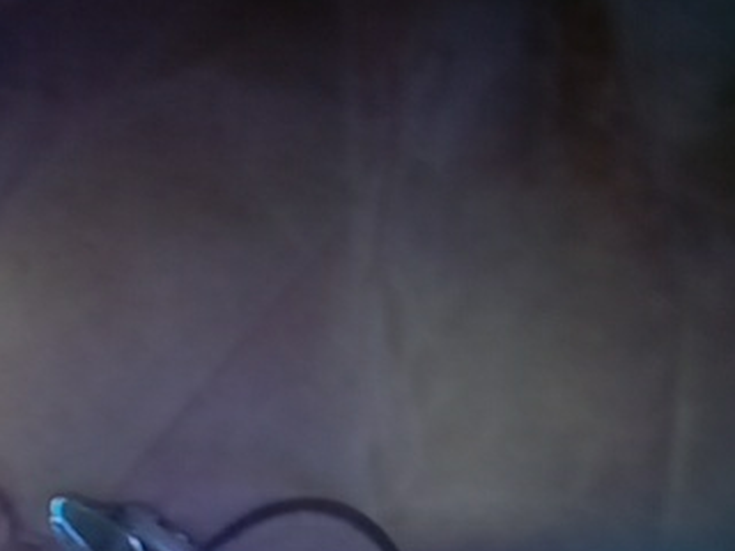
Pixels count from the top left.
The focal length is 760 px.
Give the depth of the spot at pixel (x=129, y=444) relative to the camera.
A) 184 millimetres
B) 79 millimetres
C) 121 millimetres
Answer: B
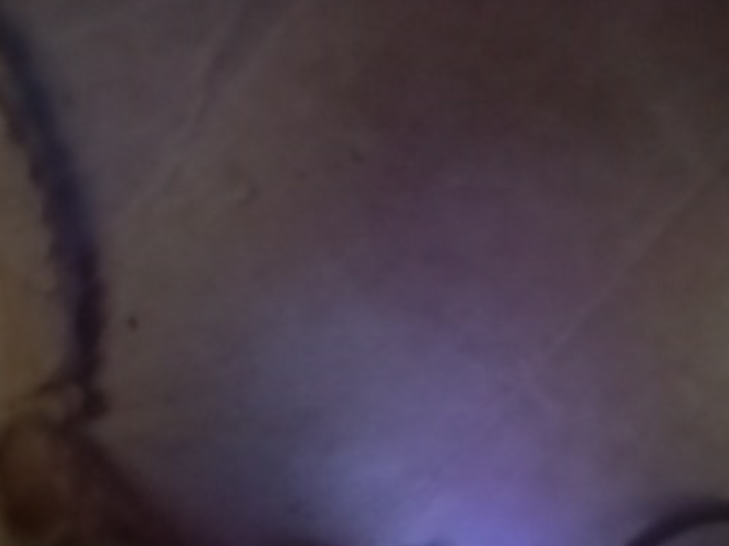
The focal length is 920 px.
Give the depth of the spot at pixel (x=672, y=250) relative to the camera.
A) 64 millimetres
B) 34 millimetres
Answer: A
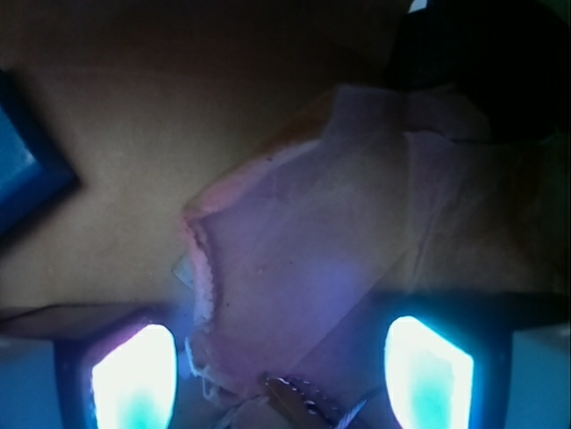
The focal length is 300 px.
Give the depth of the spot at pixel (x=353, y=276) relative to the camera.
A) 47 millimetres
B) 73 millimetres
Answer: B
